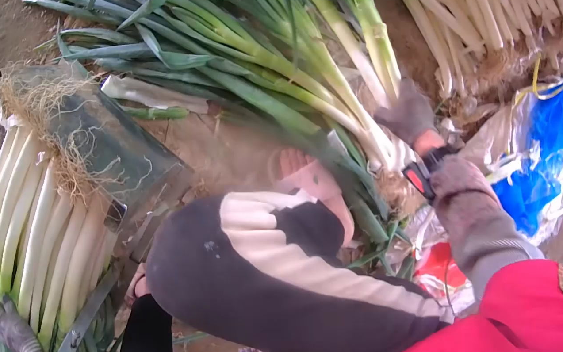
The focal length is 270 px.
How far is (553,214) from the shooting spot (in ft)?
2.161

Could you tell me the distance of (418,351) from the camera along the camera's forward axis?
0.192 metres

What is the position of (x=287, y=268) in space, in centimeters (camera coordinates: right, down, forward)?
(0.3, 7.0, 19.8)

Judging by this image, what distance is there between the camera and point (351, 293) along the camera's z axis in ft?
0.732

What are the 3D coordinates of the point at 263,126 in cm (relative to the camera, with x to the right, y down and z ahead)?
(-3.7, -10.0, 54.1)

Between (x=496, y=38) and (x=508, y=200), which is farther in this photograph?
(x=508, y=200)

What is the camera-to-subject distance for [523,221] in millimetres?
617

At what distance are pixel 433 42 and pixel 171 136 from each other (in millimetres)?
602

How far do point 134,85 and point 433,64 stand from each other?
66.3 cm

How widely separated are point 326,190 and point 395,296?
29.4 centimetres

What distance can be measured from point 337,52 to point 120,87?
1.532 feet

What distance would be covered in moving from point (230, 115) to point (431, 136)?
14.93 inches

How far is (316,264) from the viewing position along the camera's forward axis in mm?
220

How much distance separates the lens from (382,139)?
1.703ft

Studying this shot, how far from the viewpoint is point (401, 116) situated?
0.398 m

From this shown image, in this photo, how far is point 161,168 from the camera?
1.128 ft

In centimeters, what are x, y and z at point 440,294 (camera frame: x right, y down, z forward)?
(52.4, 40.4, 73.6)

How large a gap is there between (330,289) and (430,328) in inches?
6.74

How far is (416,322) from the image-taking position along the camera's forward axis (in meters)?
0.252
